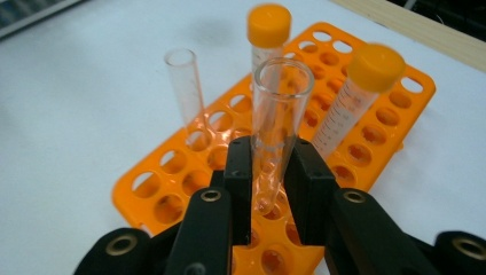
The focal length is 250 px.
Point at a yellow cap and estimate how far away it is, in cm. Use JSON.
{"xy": [268, 17], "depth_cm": 11.2}
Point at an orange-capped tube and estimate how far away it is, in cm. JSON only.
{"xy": [377, 65], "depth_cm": 9.8}
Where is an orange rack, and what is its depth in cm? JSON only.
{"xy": [156, 187], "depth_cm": 16.1}
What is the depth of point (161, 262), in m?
0.06
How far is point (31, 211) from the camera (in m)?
0.20
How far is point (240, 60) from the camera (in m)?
0.28
